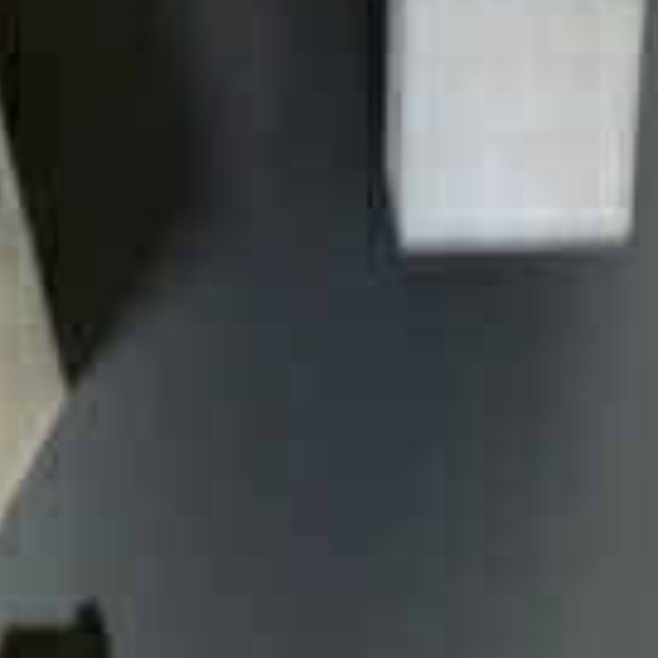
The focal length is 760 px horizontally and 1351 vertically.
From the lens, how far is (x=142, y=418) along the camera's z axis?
135 millimetres

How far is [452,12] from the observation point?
9.3cm

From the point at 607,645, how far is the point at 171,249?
0.293 feet

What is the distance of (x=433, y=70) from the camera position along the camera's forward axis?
9.5cm

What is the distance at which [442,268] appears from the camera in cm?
13.1

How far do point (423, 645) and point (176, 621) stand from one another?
4.5 cm

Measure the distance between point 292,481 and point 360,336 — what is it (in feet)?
0.06

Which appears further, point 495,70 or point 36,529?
point 36,529

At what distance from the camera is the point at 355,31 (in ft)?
0.41

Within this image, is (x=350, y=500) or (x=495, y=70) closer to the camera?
(x=495, y=70)

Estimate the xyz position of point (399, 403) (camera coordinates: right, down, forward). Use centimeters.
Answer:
(1.2, 0.7, 13.4)

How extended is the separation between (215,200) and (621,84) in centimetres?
6.6

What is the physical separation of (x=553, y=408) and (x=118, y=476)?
0.253 feet

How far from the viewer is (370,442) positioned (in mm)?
136

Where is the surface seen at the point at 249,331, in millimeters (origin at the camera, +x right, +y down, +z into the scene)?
(-14, 0, 132)

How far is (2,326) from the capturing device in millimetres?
117

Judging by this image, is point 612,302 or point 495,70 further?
point 612,302

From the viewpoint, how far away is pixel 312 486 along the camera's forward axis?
0.14m

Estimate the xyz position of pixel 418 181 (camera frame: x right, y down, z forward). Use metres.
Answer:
(0.011, -0.011, 0.097)

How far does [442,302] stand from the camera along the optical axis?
0.13 metres
